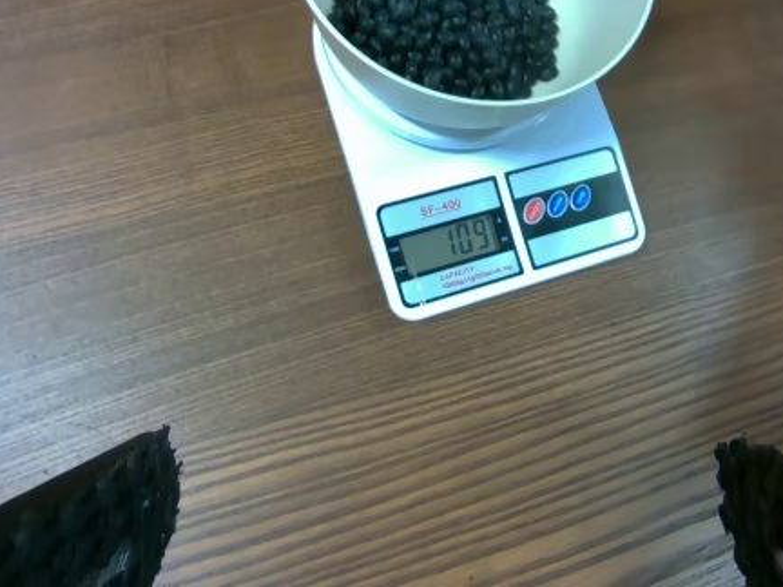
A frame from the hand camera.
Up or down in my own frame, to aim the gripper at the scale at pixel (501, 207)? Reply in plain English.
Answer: For pointing at the scale at pixel (501, 207), the required vertical shift in the gripper's own frame is down.
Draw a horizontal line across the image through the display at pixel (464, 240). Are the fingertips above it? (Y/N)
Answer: N.
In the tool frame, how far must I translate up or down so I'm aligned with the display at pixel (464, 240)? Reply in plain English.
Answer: The TCP, moving up or down in the gripper's frame to center on the display at pixel (464, 240), needs to go 2.2 in down.
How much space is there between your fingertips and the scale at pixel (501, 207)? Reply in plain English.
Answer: The straight-line distance between the gripper tips and the scale is 9.2 in.
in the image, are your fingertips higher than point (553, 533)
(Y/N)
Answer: Y.
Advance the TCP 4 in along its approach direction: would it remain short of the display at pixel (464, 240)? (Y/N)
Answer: Y
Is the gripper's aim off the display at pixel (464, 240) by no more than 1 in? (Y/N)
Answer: N
